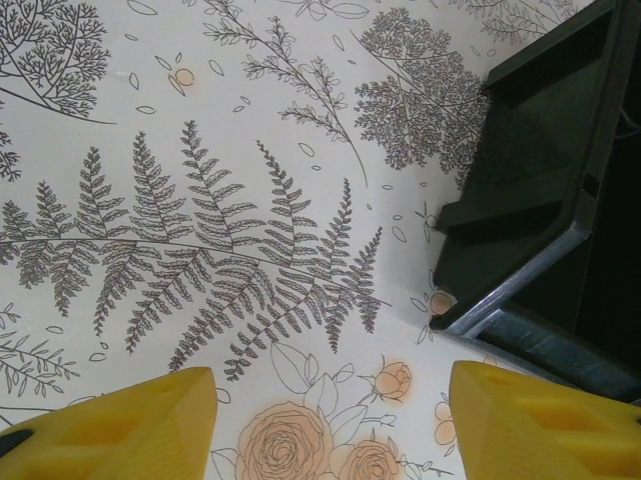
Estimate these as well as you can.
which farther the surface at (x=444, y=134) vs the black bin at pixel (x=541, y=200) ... The surface at (x=444, y=134).
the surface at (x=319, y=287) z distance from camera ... 6.7 inches.
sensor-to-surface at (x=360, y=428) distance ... 6.7 inches.
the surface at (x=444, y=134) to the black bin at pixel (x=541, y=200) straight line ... 3.3 inches.
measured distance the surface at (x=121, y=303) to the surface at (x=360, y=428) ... 4.4 inches.
